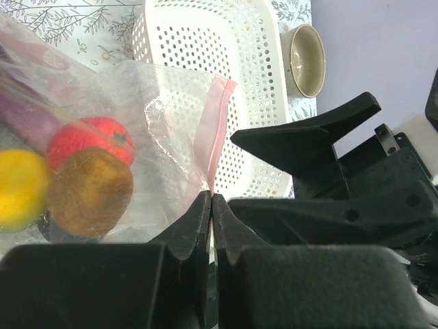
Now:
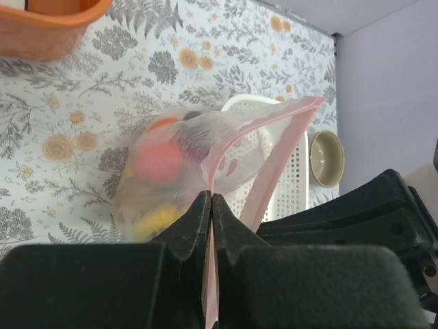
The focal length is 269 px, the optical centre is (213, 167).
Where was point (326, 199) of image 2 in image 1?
[304, 113]
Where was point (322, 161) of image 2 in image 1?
[299, 66]
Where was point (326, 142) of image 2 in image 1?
[303, 41]
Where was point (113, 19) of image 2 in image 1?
out of view
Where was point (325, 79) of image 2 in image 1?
out of view
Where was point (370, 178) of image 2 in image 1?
[350, 83]
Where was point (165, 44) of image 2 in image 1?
out of view
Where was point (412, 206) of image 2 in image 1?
moved
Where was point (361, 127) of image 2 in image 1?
[339, 22]
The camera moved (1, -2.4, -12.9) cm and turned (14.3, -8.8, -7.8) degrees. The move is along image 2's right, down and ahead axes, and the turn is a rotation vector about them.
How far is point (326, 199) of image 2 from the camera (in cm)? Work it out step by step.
Match in image 1: (304, 113)
Lens distortion: small
Without the rotation = (304, 113) rotated by (-14.3, 8.8, 7.8) degrees = (354, 196)
Disparity in x = 354 − 326 = 28 px
Pixels from centre = 354 − 213 = 141 px
Depth = (focal length × move right − pixels from centre × move ahead) / disparity = (269 × 1 − 141 × (-12.9)) / 28 = (269 − (-1818.9)) / 28 = 2087.9 / 28 = 74.6 cm
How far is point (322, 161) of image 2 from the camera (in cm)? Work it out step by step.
Match in image 1: (299, 66)
Lens distortion: small
Without the rotation = (299, 66) rotated by (-14.3, 8.8, 7.8) degrees = (350, 149)
Disparity in x = 350 − 322 = 28 px
Pixels from centre = 350 − 213 = 137 px
Depth = (focal length × move right − pixels from centre × move ahead) / disparity = (269 × 1 − 137 × (-12.9)) / 28 = (269 − (-1767.3)) / 28 = 2036.3 / 28 = 72.7 cm
